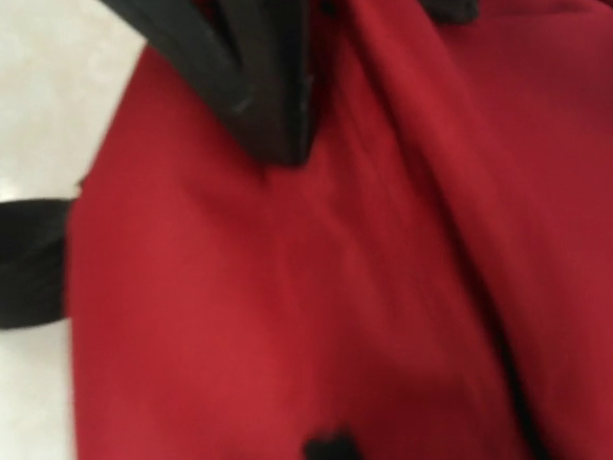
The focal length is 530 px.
From the viewpoint of this photo, point 203,53 is 10.9 centimetres away.
From where the picture was taken, point 380,158 is about 14.3 centimetres away.
The camera depth at point 86,382 is 13.5 centimetres.
The distance from the camera to point 248,221 is 14.4 centimetres.
